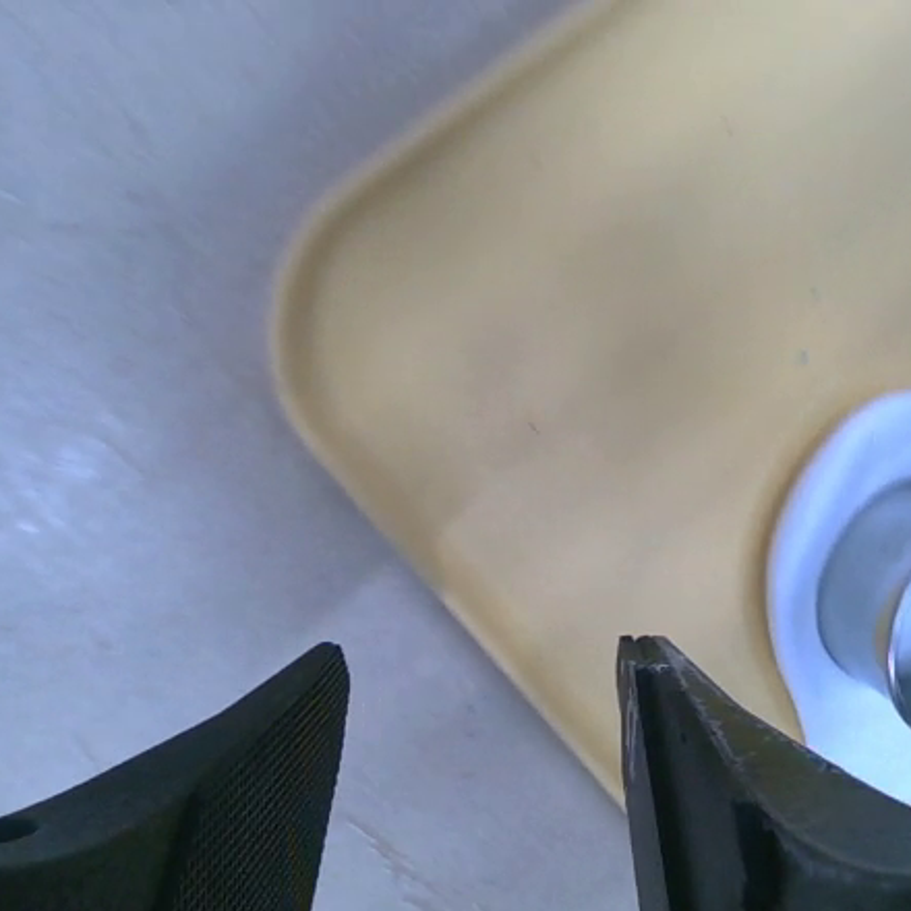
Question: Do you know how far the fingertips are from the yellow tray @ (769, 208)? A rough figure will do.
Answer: 5 in

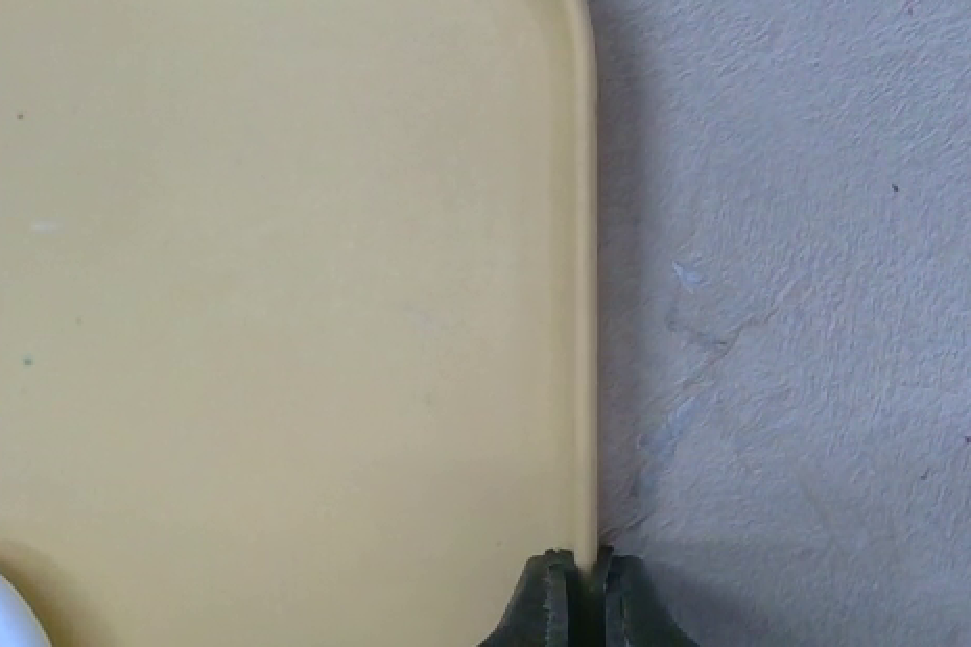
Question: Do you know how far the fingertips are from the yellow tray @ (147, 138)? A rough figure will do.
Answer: 4 in

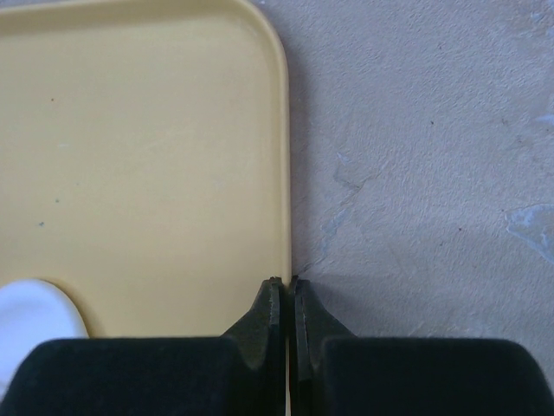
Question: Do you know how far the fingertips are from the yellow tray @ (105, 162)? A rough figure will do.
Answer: 4 in

